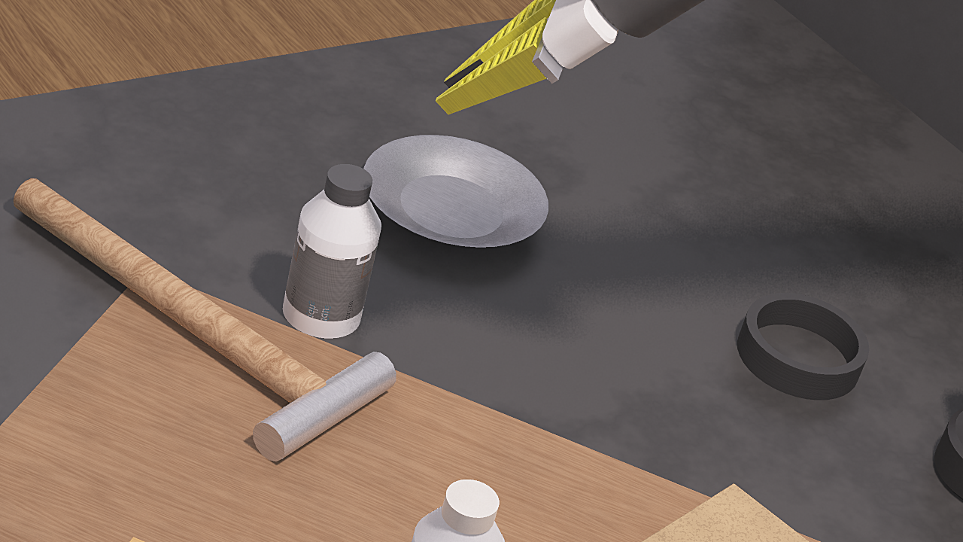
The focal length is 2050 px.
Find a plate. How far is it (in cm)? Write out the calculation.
Location: (456, 190)
Edges: (365, 166), (546, 215)
Span in pixels = sqrt((546 - 365)^2 + (215 - 166)^2) = 188 px
Real span ≈ 14.0 cm
Depth = focal length * real span / span in pixels = 2050 * 14.0 / 188 = 152.7 cm
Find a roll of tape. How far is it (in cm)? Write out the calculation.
Location: (792, 370)
Edges: (742, 324), (862, 368)
Span in pixels = sqrt((862 - 742)^2 + (368 - 324)^2) = 128 px
Real span ≈ 9.0 cm
Depth = focal length * real span / span in pixels = 2050 * 9.0 / 128 = 144.1 cm
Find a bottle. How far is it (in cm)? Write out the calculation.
Location: (333, 256)
Edges: (316, 336), (352, 165)
Span in pixels = sqrt((352 - 316)^2 + (336 - 165)^2) = 175 px
Real span ≈ 12.3 cm
Depth = focal length * real span / span in pixels = 2050 * 12.3 / 175 = 144.1 cm
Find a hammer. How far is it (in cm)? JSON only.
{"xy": [217, 329], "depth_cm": 134.0}
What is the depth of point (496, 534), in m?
1.141
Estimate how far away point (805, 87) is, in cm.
180.5
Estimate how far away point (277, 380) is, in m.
1.318
